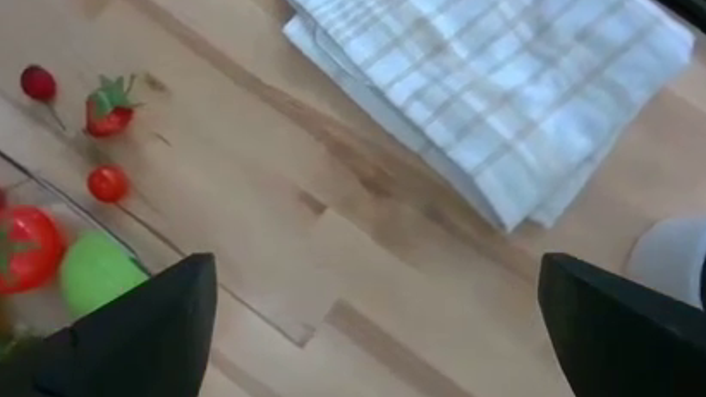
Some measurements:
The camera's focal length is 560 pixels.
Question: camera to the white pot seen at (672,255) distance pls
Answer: around 0.344 m

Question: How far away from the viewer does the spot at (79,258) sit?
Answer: around 0.343 m

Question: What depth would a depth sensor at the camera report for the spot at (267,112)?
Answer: around 0.398 m

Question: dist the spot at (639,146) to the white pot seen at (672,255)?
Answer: around 0.094 m

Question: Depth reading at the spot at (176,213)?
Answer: around 0.386 m

